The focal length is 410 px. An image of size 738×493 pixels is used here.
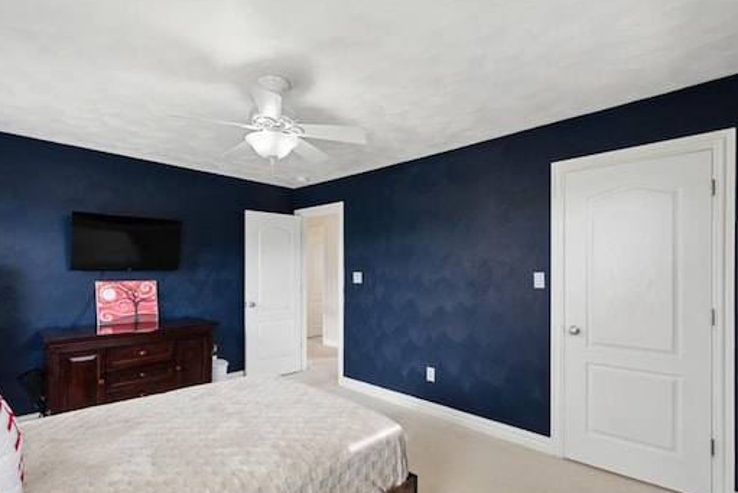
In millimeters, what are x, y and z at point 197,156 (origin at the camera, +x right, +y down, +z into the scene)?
(-1638, -845, 3837)

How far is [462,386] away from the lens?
3528 millimetres

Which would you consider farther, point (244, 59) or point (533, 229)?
point (533, 229)

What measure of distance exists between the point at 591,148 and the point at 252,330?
3703mm

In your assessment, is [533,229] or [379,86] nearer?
[379,86]

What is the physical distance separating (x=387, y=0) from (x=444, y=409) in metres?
3.20

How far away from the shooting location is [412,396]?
3910 mm

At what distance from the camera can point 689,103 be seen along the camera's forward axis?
252 centimetres

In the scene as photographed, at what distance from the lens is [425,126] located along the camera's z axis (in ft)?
10.1

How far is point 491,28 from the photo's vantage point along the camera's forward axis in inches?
73.3

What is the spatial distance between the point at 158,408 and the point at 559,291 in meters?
2.69

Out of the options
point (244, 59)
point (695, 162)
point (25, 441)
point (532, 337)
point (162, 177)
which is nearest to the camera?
point (25, 441)

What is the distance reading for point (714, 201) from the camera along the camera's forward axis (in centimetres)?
241

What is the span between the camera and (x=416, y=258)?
3.93 m

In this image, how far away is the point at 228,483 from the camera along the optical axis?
1.40 meters

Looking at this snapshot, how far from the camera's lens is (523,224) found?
320cm

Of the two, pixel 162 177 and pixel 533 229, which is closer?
pixel 533 229

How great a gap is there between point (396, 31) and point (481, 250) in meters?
2.04

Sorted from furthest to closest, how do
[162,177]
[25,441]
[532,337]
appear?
1. [162,177]
2. [532,337]
3. [25,441]

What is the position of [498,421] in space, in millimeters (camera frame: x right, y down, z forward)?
(1040, 1411, 3270)

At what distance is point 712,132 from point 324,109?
2.27 meters

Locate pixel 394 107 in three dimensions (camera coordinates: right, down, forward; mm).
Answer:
(164, -905, 2729)

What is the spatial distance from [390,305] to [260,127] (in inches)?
95.4
